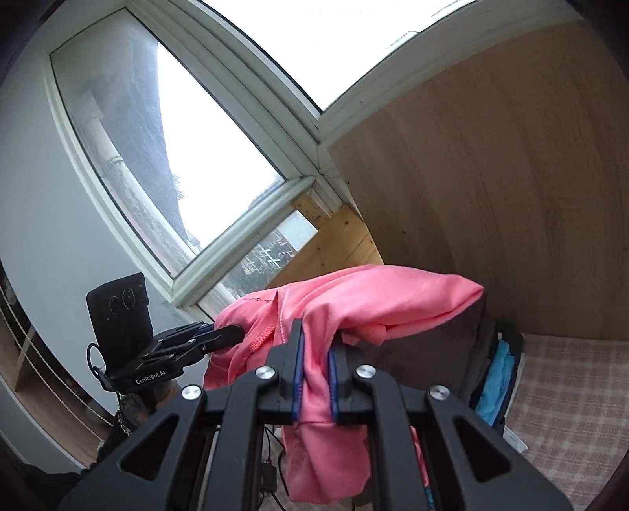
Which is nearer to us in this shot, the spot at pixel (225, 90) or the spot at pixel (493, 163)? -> spot at pixel (493, 163)
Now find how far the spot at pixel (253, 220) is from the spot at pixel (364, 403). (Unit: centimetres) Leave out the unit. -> 48
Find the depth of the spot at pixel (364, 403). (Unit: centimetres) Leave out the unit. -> 7
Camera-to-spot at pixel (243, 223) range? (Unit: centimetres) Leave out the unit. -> 52
